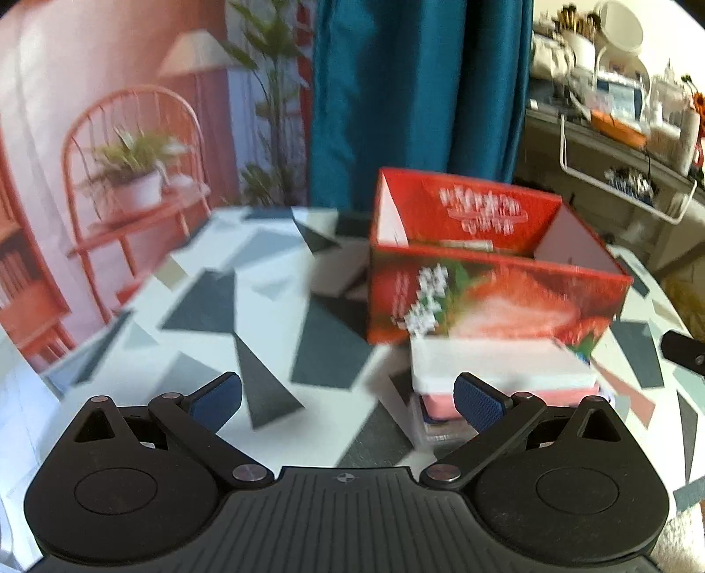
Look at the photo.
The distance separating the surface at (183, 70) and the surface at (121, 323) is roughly 27.3 inches.
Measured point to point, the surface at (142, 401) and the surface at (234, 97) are 34.5 inches apart.
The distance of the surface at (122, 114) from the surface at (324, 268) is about 26.1 inches.
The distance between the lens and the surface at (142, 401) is 11.6 inches.
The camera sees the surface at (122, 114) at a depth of 22.6 inches.
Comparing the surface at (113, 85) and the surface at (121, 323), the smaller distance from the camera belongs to the surface at (121, 323).
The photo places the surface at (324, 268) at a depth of 19.2 inches.
